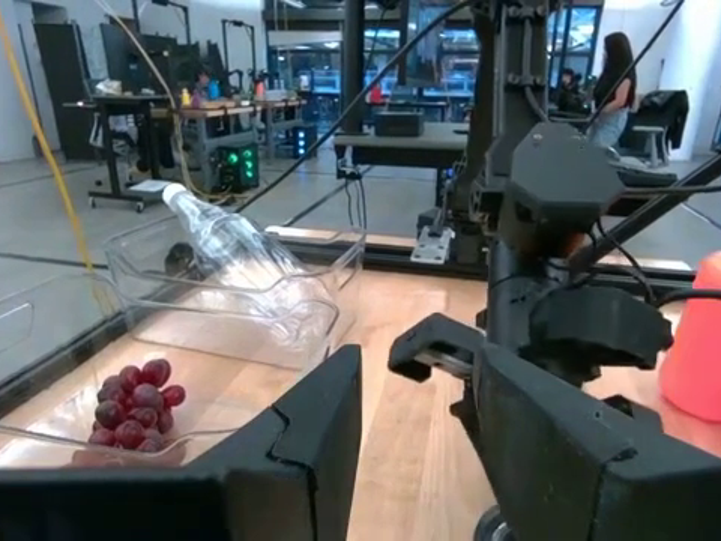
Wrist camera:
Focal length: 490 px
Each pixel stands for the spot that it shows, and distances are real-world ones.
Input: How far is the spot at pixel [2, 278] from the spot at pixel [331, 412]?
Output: 353.1 cm
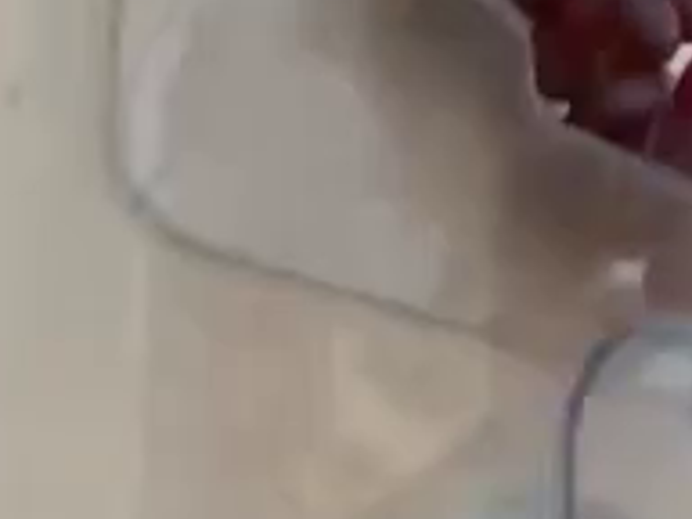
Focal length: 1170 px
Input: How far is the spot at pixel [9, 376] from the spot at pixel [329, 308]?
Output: 8.3 cm
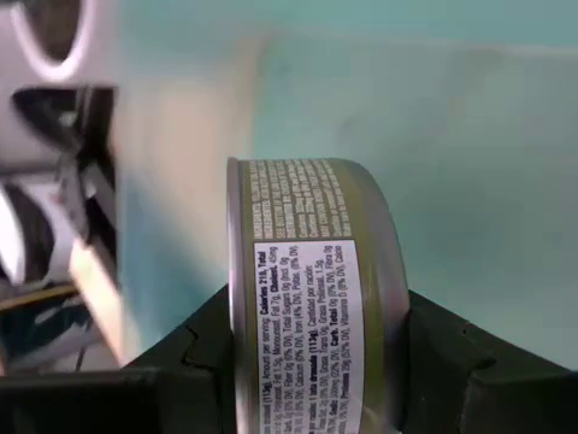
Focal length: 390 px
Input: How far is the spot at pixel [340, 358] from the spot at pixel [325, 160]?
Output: 5.0 cm
